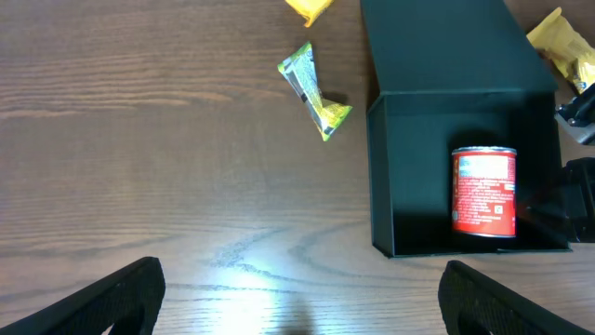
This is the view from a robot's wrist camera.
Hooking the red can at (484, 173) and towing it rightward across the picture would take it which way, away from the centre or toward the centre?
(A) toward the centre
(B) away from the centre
B
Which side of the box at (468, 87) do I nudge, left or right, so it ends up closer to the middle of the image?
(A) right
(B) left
A
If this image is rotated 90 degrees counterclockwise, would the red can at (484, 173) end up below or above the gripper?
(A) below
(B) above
B
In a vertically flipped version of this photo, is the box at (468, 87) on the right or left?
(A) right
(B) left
A
